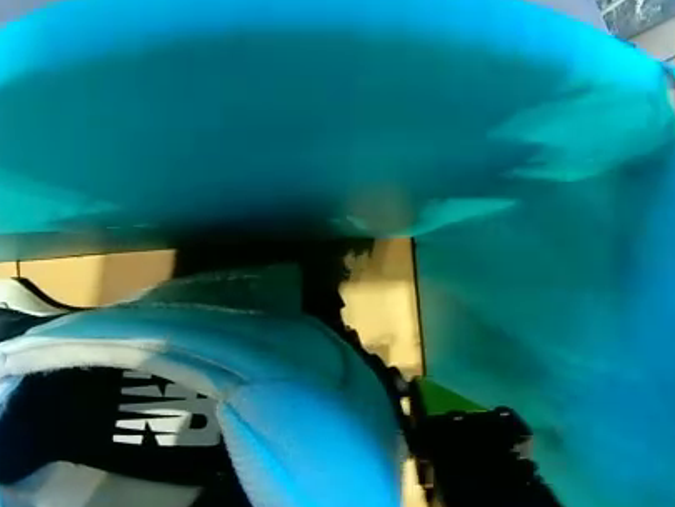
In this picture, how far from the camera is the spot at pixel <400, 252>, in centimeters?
16.2 centimeters
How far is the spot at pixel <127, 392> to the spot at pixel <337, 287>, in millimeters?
100 millimeters
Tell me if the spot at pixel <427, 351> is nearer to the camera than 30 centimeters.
yes
